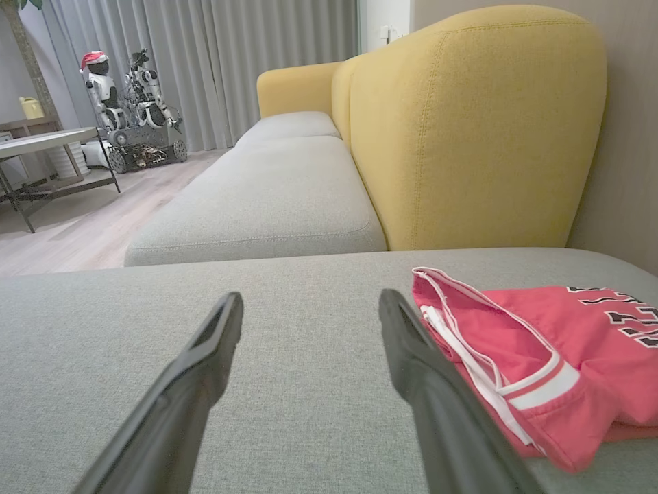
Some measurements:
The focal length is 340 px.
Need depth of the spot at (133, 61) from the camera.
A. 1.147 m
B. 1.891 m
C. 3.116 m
C
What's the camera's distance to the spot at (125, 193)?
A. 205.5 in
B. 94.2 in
B
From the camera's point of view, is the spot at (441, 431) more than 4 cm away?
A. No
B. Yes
B
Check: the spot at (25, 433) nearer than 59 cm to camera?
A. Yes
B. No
A
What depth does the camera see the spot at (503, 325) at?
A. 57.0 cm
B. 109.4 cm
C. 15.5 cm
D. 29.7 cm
D
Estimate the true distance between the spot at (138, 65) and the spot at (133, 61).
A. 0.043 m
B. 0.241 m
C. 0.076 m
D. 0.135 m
C
